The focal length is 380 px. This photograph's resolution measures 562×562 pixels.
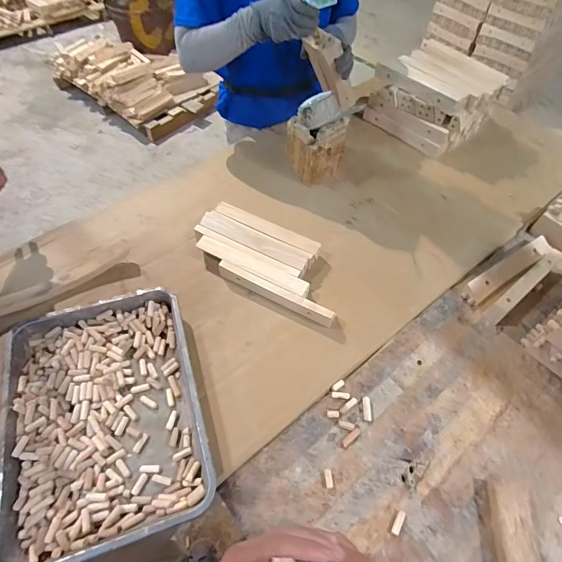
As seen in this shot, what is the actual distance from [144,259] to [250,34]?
1.724 feet

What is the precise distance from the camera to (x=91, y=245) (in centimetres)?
81.3

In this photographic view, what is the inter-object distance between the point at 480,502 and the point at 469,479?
32 millimetres

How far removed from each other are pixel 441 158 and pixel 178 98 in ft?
6.214

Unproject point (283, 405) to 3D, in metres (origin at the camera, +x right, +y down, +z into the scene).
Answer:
(0.005, 0.214, 0.648)

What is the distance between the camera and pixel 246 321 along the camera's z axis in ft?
2.422

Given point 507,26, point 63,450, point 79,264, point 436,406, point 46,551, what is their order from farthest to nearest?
point 507,26 > point 79,264 > point 436,406 > point 63,450 > point 46,551

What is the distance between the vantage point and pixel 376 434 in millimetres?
621

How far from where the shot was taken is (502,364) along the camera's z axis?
700 mm

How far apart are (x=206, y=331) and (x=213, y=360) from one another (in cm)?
6.1

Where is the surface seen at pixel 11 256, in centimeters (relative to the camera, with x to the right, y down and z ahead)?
(-56.8, -5.1, 79.4)

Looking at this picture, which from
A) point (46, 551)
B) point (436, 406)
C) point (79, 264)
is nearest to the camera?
point (46, 551)

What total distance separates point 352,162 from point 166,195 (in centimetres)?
49.5

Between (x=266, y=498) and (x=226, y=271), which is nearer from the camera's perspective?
(x=266, y=498)

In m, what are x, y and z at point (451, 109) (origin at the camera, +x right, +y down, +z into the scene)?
(0.429, -0.430, 0.948)

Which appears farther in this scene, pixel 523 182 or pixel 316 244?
pixel 523 182

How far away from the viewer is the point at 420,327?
2.426ft

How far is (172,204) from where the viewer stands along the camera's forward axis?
889 mm

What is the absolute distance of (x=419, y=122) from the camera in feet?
3.349

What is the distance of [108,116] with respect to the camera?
2.443 meters

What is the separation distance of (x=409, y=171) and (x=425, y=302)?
1.334ft

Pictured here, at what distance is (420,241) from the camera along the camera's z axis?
33.90 inches

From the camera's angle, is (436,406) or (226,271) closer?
(436,406)
